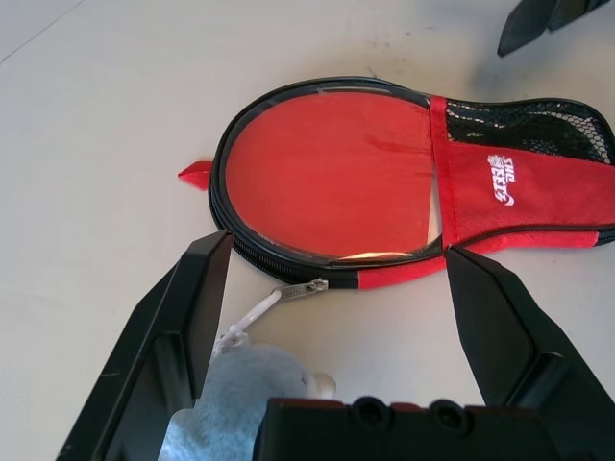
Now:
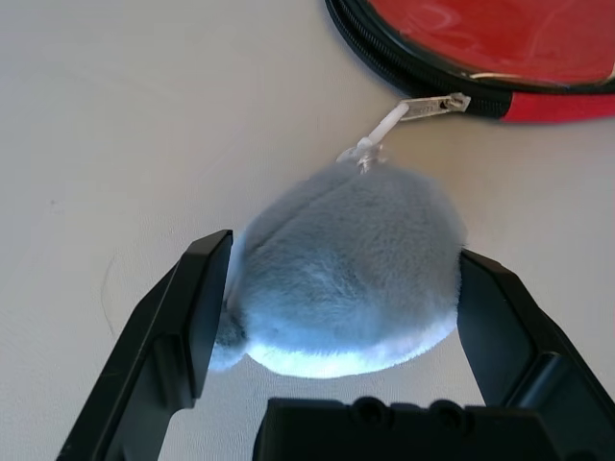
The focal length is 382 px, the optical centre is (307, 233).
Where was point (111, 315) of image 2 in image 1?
out of view
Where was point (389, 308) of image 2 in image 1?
out of view
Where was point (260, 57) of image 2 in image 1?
hidden
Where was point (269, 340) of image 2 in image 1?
out of view
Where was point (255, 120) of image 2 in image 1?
hidden
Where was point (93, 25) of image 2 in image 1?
[45, 272]
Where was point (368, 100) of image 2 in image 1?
[264, 299]
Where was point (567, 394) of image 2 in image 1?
on the gripper
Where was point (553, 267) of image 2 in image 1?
hidden
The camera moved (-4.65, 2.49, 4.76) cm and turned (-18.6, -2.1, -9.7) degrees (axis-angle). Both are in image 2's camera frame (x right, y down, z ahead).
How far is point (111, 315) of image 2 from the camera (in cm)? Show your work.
In image 1: out of view, so can't triangulate
Depth by eye ≈ 16.1 cm
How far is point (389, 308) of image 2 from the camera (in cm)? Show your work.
In image 1: out of view, so can't triangulate
Depth by eye ≈ 10.9 cm
